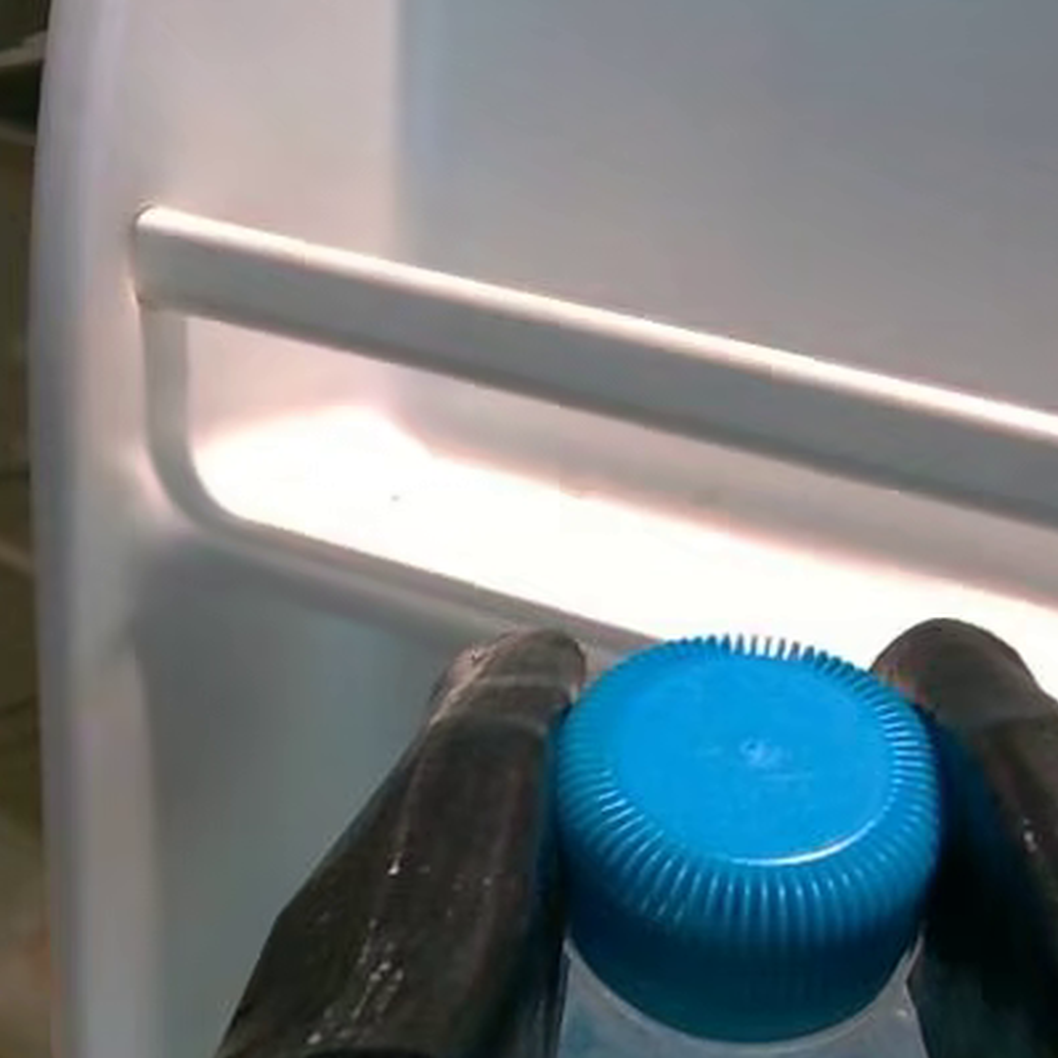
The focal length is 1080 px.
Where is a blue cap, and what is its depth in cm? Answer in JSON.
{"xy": [743, 825], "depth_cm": 7.2}
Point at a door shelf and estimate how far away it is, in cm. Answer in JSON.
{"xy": [860, 420], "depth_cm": 15.2}
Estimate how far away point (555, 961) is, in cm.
6.9
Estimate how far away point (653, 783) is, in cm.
7.5
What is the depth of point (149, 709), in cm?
21.2
